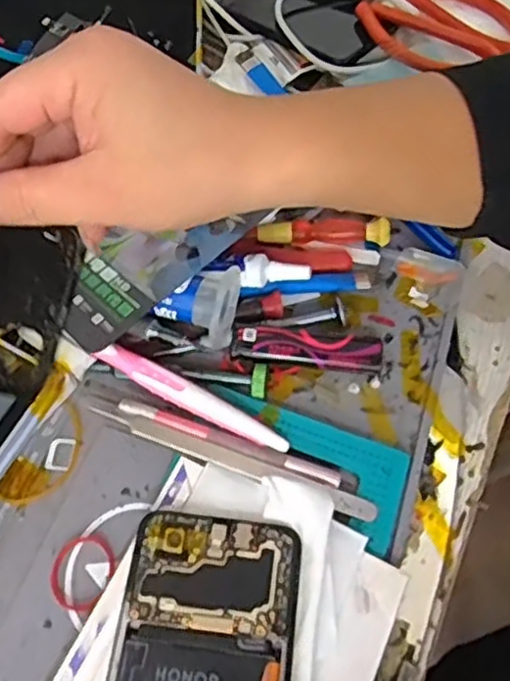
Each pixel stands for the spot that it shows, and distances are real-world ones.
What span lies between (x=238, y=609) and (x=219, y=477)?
0.057m

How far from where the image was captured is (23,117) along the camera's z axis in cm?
24.0

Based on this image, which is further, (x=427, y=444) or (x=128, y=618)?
(x=427, y=444)

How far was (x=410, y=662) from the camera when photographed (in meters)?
0.324

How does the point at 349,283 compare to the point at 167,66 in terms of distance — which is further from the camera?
the point at 349,283

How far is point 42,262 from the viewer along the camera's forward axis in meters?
0.290

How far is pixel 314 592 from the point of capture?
32.0 cm

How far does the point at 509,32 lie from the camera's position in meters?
0.432

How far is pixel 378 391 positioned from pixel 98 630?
17.1 cm

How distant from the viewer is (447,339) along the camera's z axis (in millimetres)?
379

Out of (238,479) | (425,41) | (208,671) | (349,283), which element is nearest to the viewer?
(208,671)

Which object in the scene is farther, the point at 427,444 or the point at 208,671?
the point at 427,444

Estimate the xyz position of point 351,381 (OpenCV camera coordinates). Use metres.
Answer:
(0.052, 0.020, 0.370)

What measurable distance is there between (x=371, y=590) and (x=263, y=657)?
54mm

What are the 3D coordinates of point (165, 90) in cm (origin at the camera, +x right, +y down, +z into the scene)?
(-3.4, -9.5, 24.4)

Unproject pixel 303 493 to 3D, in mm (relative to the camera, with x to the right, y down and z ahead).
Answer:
(23, 69, 336)

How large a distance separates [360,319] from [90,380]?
0.504ft

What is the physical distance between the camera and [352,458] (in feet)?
1.150

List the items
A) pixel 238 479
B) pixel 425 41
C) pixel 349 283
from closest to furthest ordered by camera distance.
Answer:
1. pixel 238 479
2. pixel 349 283
3. pixel 425 41

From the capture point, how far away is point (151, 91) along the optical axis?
0.240 meters

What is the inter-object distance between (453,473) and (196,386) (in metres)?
0.138

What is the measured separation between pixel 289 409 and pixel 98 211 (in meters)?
0.163

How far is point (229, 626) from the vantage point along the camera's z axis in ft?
1.024
